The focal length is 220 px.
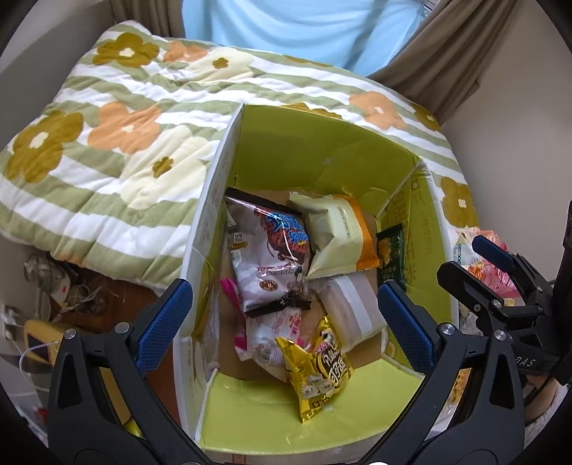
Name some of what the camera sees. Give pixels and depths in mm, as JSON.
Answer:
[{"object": "pink-and-white wrapper", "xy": [275, 329], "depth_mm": 191}]

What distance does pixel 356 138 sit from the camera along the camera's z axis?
0.254m

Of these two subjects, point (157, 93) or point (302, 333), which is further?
point (157, 93)

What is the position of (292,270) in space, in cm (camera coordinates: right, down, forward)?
(0.6, 4.5, 19.8)

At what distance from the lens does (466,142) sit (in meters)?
0.875

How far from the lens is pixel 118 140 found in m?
0.483

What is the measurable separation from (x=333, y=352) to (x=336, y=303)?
67 millimetres

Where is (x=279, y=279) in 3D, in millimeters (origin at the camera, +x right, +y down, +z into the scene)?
(-6, 53, 194)

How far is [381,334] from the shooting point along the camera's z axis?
10.29 inches

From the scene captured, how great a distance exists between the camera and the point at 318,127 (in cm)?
24.0

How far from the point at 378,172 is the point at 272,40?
1.097 metres

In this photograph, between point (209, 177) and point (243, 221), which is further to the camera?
point (243, 221)

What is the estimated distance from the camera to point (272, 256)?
204mm

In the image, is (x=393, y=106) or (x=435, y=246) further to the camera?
(x=393, y=106)

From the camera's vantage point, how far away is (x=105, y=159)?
1.467 feet

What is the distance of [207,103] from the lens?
64.4 centimetres

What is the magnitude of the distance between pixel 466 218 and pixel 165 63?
1.447 meters

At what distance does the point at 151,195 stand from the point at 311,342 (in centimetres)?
47.5
